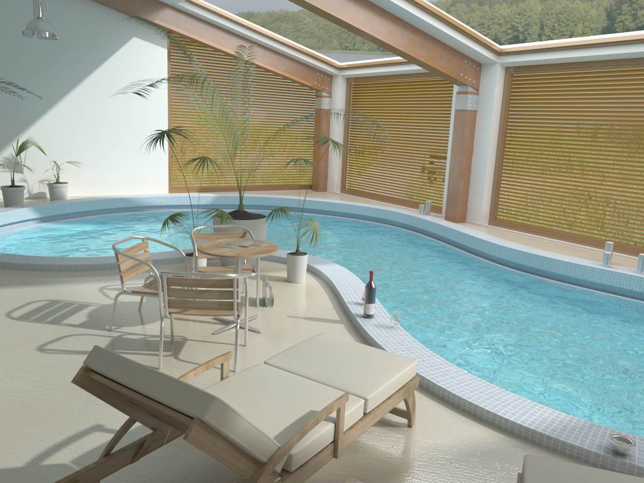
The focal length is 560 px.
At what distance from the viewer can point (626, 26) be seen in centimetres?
1539

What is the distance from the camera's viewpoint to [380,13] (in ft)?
29.8

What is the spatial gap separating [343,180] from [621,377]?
35.0 feet

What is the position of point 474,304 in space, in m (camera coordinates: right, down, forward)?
(1.85, 0.76, 6.77)

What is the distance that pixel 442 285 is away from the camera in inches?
295

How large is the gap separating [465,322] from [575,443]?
115 inches

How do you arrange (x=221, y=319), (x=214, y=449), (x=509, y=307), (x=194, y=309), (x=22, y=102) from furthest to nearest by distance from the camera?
1. (x=22, y=102)
2. (x=509, y=307)
3. (x=221, y=319)
4. (x=194, y=309)
5. (x=214, y=449)

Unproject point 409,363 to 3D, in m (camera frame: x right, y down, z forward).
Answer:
(0.51, 0.72, 3.28)

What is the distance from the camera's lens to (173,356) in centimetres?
426

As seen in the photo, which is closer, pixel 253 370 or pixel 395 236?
pixel 253 370

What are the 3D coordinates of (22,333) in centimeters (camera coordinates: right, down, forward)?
(-245, 75, 456)

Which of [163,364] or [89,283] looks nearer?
[163,364]

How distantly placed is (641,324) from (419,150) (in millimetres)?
7316

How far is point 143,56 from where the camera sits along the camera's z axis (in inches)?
482

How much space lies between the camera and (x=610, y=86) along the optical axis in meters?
9.12

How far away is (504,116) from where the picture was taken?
1055cm

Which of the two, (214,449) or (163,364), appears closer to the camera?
(214,449)

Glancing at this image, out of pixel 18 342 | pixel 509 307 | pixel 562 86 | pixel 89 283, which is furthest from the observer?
pixel 562 86

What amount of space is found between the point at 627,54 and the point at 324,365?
25.7ft

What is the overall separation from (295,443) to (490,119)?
9412 mm

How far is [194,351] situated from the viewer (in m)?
4.37

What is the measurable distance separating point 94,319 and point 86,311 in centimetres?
24

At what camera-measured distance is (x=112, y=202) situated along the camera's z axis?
1161 centimetres
